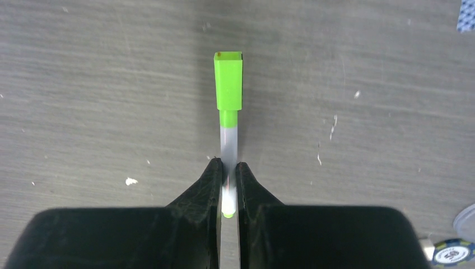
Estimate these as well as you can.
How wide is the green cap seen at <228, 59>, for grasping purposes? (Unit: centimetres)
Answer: 1.1 centimetres
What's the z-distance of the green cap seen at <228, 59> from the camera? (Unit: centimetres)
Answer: 10.0 centimetres
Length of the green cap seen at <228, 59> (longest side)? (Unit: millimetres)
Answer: 36 millimetres
